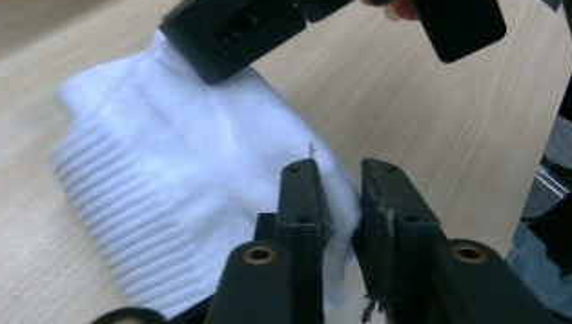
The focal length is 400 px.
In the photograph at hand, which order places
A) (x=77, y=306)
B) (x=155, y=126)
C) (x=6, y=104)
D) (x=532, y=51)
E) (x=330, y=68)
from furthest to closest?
(x=532, y=51)
(x=330, y=68)
(x=6, y=104)
(x=77, y=306)
(x=155, y=126)

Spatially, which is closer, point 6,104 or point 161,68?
point 161,68

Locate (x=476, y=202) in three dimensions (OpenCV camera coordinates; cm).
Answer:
(10.3, 2.2, 20.7)

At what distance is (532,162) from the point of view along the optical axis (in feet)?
0.775

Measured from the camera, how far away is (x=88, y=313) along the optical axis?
134 mm

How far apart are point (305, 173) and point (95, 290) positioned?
92 mm

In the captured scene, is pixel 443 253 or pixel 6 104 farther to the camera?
pixel 6 104

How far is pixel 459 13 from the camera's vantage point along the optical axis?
0.106 meters

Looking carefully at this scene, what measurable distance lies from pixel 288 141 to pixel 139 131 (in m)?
0.039

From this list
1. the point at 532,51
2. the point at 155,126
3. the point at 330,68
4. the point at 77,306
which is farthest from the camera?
the point at 532,51

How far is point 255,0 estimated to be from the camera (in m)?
0.106

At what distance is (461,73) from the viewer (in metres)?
0.251

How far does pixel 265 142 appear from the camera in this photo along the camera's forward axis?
10.5 centimetres

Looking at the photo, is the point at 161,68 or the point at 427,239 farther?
the point at 161,68

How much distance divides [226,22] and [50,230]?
96 mm

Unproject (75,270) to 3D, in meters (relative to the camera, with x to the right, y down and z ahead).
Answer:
(-0.072, 0.037, 0.139)

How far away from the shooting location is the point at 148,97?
10.9 cm

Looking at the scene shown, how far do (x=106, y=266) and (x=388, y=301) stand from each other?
10.7 cm

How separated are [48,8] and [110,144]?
112mm

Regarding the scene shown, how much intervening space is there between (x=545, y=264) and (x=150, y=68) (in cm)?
29.3

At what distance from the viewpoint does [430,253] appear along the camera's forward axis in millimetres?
71

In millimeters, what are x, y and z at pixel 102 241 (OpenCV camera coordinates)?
(-50, 22, 112)

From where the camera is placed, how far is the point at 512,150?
236 millimetres
